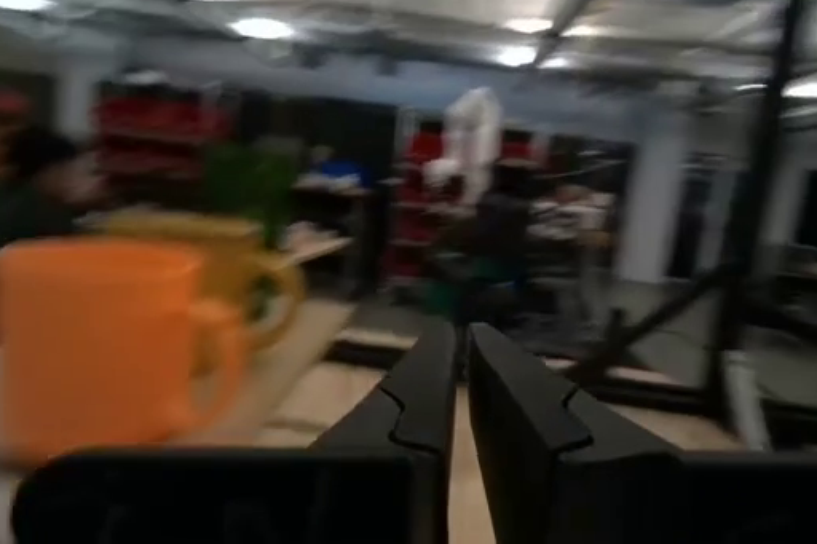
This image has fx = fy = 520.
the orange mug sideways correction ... left 14.5 cm
